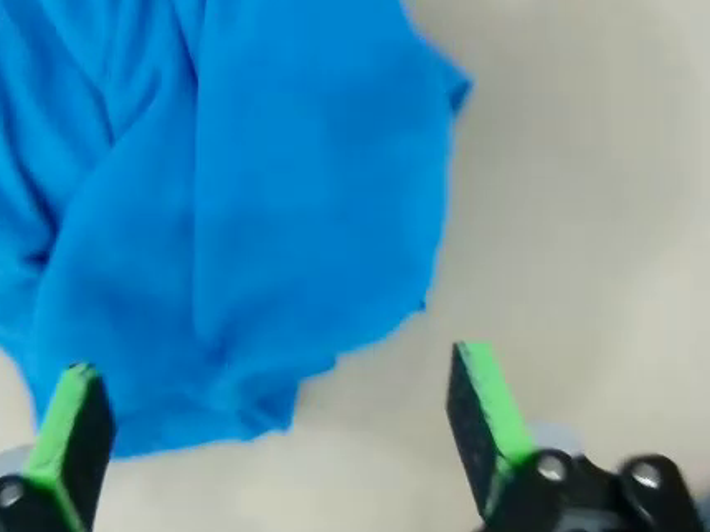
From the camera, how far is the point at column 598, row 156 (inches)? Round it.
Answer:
9 inches
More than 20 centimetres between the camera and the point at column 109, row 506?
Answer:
yes
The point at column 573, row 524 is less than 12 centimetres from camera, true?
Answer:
yes
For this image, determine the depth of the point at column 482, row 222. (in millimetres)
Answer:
243 millimetres
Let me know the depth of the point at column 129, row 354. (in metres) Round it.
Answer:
0.22 metres
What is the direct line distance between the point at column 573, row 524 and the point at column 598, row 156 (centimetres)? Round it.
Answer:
17 centimetres
